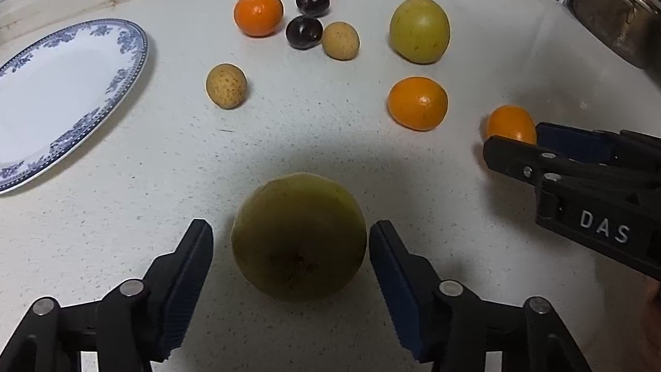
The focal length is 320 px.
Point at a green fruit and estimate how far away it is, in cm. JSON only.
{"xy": [298, 238], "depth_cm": 10.1}
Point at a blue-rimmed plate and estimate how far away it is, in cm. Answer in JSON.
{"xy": [42, 103], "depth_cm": 21.0}
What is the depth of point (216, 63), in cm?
23.5
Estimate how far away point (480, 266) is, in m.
0.128
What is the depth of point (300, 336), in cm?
11.4
